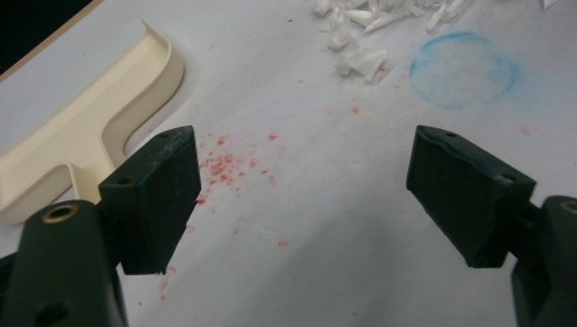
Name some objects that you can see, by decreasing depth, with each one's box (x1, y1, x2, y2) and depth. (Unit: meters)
cream plastic dustpan tool: [0, 22, 184, 223], 0.216 m
crumpled white paper piece: [328, 8, 352, 50], 0.180 m
crumpled white paper piece: [344, 10, 377, 27], 0.179 m
crumpled white paper piece: [335, 42, 386, 83], 0.156 m

